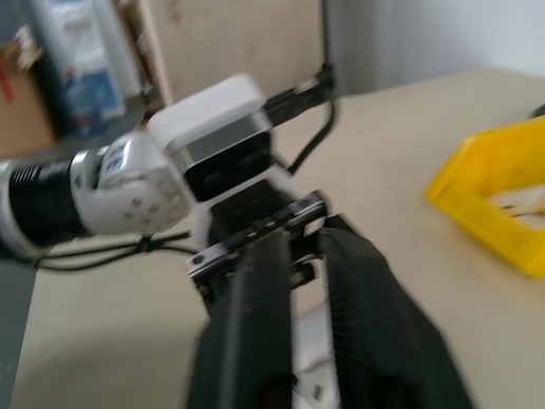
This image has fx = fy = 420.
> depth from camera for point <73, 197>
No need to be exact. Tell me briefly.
Point <73, 197> has a depth from the camera of 26 cm.
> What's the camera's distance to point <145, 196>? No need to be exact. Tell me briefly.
The photo places point <145, 196> at a depth of 25 cm.
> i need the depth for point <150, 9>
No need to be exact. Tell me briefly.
The depth at point <150, 9> is 91 cm.
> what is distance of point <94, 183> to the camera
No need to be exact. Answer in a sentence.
The distance between the camera and point <94, 183> comes out to 26 cm.
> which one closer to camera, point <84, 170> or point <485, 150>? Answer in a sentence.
Checking point <84, 170> against point <485, 150>, the one with less depth is point <84, 170>.
